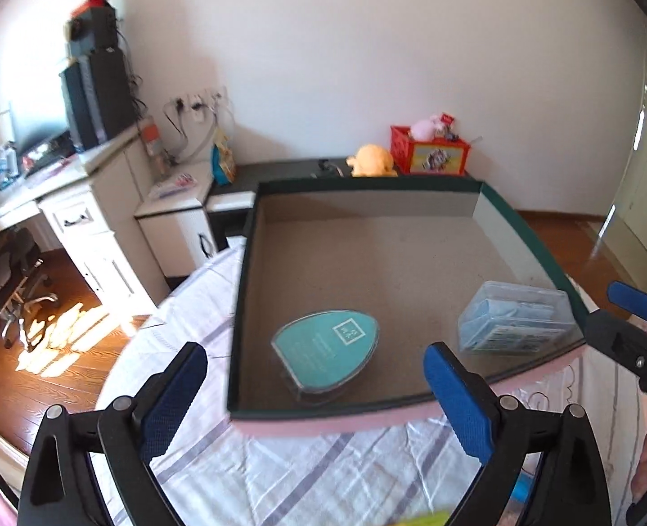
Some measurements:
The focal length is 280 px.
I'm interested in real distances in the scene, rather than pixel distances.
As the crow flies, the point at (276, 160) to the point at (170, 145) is 0.516 m.
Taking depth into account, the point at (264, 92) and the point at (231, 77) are 0.160 m apart.
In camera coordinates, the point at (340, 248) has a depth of 0.287 m.
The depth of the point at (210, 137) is 1.079 m.
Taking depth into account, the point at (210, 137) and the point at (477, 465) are 1.329 m apart.
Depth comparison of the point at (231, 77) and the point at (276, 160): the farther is the point at (276, 160).
